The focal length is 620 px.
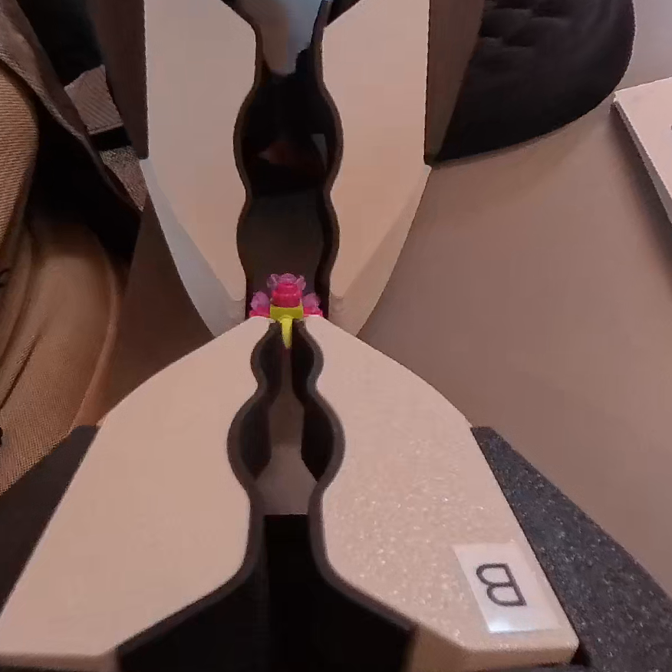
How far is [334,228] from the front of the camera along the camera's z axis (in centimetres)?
15.4

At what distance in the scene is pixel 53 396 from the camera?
215 mm

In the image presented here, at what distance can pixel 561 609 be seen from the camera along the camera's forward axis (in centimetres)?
6.9

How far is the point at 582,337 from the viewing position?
0.179m

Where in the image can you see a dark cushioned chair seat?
[541,28]

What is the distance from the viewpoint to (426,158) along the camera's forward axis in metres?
0.158

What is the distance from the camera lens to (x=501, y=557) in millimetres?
75

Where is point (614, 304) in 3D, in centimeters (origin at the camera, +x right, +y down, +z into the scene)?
(7.8, -0.8, 18.2)

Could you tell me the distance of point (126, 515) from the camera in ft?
0.251

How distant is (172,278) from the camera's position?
23.5cm

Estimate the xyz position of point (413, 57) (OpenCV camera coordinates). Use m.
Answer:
(0.018, -0.066, 0.154)
